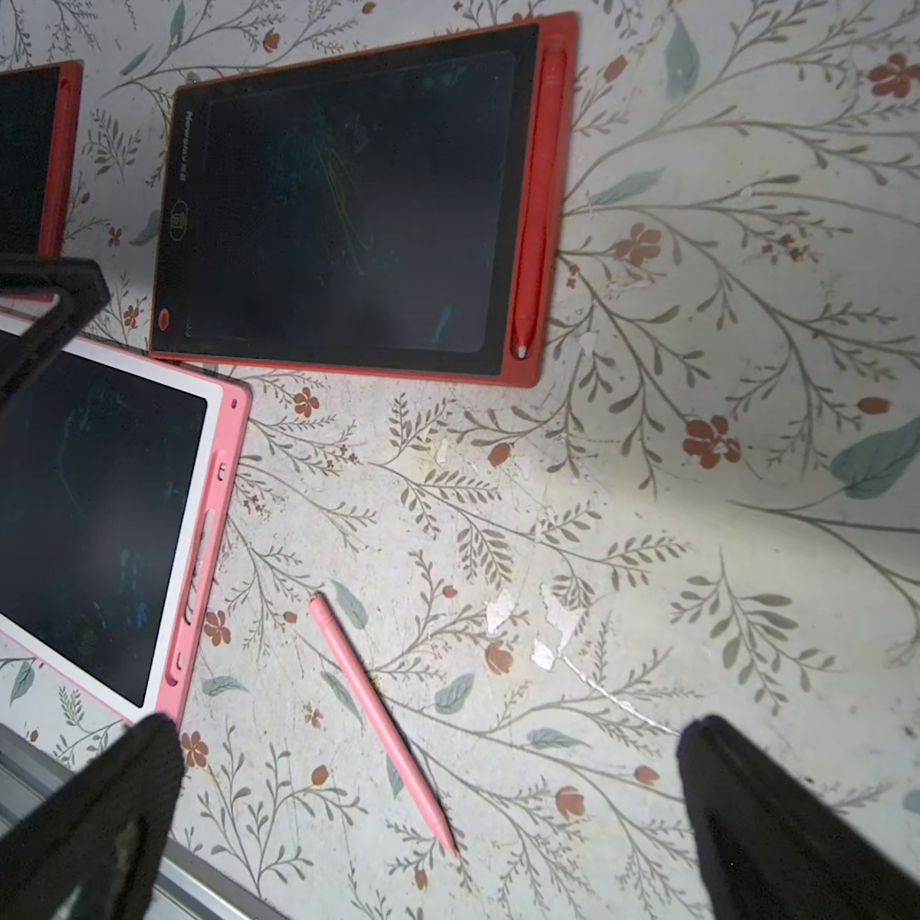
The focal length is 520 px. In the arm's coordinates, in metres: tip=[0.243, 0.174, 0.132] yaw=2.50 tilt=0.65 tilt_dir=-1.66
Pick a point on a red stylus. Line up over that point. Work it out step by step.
Red stylus: pixel (550, 97)
Going straight down, the gripper lands at: (555, 610)
Offset right in the image ≈ 0.003 m
Offset up in the image ≈ 0.196 m
Image right, in the arm's axes = (cos(yaw), sin(yaw)) = (cos(2.50), sin(2.50)) = (-0.801, 0.598)
Image up, in the arm's axes = (-sin(yaw), cos(yaw)) = (-0.598, -0.801)
Move = offset right × image right + offset up × image up = 0.003 × (-0.801, 0.598) + 0.196 × (-0.598, -0.801) = (-0.120, -0.155) m
Goal = tip + move = (0.243, 0.174) + (-0.120, -0.155) = (0.123, 0.019) m
Distance to move = √((-0.120)² + (-0.155)²) = 0.196 m
Lined up before moving (within 0.02 m)? 0.196 ≥ 0.02, so no
